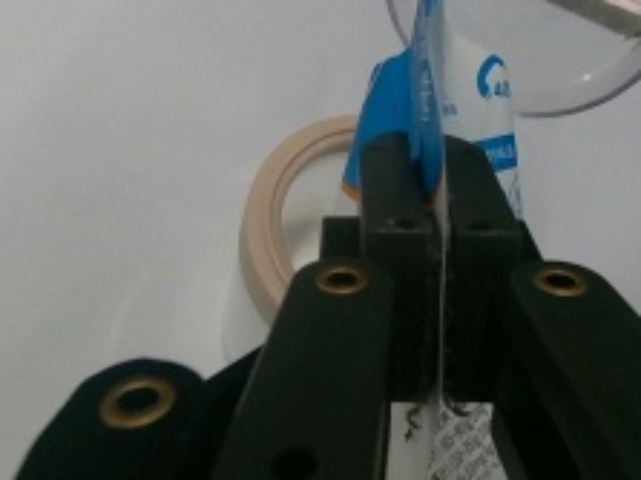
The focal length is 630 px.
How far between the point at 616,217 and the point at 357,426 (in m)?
0.305

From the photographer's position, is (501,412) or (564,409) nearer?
(564,409)

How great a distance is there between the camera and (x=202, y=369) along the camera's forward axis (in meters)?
0.242

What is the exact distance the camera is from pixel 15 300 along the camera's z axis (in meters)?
0.241

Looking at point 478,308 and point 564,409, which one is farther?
point 478,308

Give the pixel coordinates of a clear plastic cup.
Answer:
[593,15]

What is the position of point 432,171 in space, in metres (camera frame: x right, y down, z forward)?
(0.018, -0.011, 0.098)

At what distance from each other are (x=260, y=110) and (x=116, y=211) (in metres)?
0.083

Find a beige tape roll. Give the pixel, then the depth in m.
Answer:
[277,202], 0.172 m

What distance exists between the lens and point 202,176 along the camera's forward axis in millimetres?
279

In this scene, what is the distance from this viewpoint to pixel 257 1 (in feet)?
1.090

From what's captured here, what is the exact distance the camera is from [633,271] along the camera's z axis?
0.305 metres

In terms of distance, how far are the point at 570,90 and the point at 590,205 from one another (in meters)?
0.168

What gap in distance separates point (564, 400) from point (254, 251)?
0.370 feet

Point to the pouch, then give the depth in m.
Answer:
(481, 99), 0.120 m

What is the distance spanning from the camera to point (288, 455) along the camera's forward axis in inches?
2.17

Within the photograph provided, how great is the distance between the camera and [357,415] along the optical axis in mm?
58

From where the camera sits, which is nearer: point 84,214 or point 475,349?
point 475,349

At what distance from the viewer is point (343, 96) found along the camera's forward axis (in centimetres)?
31.5

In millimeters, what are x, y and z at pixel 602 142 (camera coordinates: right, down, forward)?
(161, -56, 341)
